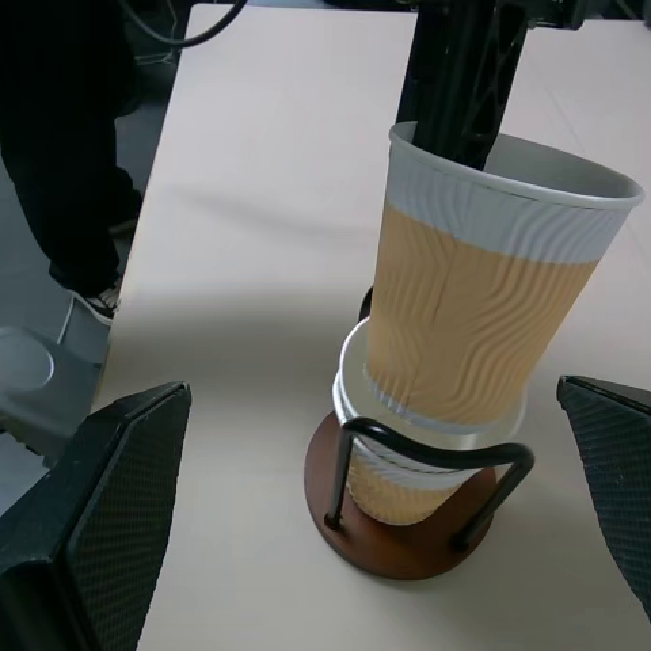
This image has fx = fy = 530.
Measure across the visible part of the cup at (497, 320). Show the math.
Real span ~ 10.3 cm
Edges: (485, 430), (519, 139)
Span in the image = sqrt((519 - 485)**2 + (430 - 139)**2) = 293 px
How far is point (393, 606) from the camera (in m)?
0.266
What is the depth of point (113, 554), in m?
0.067
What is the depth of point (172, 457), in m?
0.091
